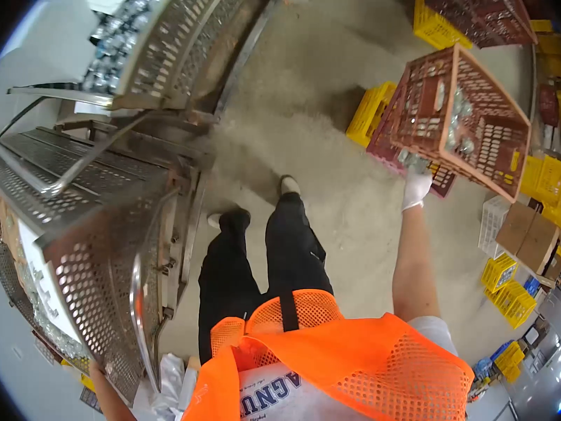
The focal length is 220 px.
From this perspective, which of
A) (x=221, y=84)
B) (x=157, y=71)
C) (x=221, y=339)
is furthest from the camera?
(x=221, y=84)

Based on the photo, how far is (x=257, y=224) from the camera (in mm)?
1201

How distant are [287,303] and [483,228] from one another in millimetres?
1899

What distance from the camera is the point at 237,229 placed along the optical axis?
100.3cm

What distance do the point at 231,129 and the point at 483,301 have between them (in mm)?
3335

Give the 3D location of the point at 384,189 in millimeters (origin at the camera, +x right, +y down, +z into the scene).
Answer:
(579, -122, 1099)

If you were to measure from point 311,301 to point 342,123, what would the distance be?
895mm

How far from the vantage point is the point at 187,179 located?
2.196ft

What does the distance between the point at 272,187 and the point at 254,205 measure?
0.461 ft

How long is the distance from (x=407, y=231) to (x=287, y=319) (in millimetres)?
305

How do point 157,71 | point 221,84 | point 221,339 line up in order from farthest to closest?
point 221,84
point 221,339
point 157,71

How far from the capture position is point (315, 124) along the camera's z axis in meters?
1.032

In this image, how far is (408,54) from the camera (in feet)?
2.959

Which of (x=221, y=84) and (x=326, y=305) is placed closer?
(x=326, y=305)

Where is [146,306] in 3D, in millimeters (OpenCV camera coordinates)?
(-508, 353, 635)

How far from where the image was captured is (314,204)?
117.8 centimetres

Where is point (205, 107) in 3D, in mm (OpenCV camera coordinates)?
(-361, -492, 903)

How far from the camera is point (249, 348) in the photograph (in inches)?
11.04

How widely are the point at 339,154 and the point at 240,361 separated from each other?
1024mm

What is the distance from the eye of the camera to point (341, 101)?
3.212ft

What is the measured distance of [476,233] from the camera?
4.208ft
